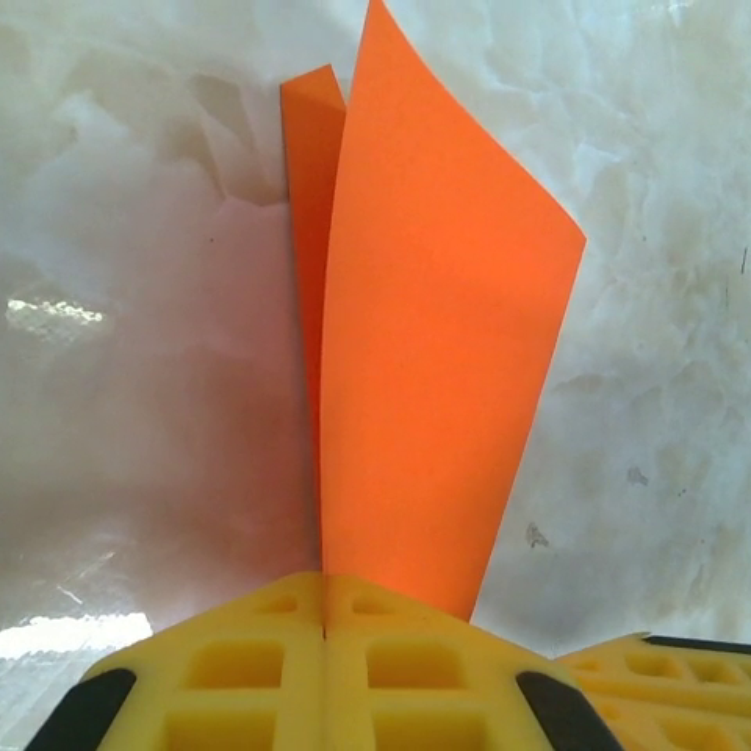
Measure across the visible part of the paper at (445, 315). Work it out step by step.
True size ≈ 13.8 cm
Opposite edges: (424, 65), (471, 611)
Size in pixels = √((471 − 424)² + (611 − 65)²) = 548 px
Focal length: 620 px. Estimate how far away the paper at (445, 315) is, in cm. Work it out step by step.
Distance from the camera = focal length × true size / size in pixels = 620 × 13.8 / 548 = 15.6 cm
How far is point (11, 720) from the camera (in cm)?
10.5
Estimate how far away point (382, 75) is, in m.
0.13
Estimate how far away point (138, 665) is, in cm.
6.5
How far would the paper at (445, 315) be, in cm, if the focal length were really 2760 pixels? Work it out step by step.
Distance from the camera = focal length × true size / size in pixels = 2760 × 13.8 / 548 = 69.5 cm
